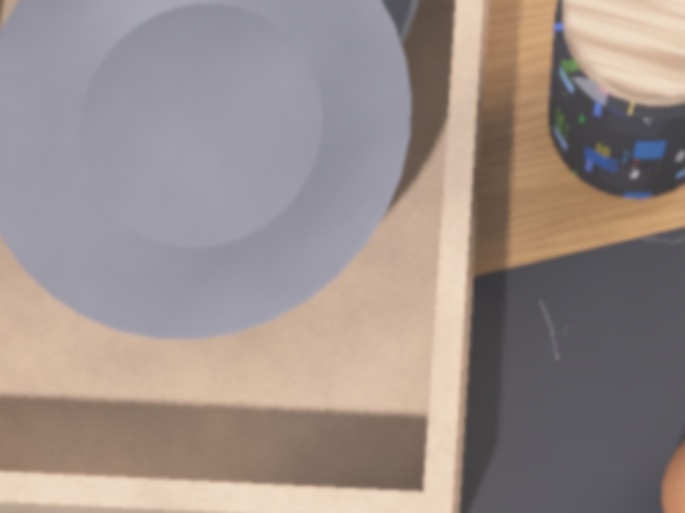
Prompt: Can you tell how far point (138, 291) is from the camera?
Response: About 66.7 cm from the camera.

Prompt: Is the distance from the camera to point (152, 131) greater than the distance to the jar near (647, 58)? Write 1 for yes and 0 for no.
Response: 1

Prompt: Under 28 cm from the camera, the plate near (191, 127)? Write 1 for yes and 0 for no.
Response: 0

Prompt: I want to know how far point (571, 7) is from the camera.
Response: I'd estimate 59.9 cm.

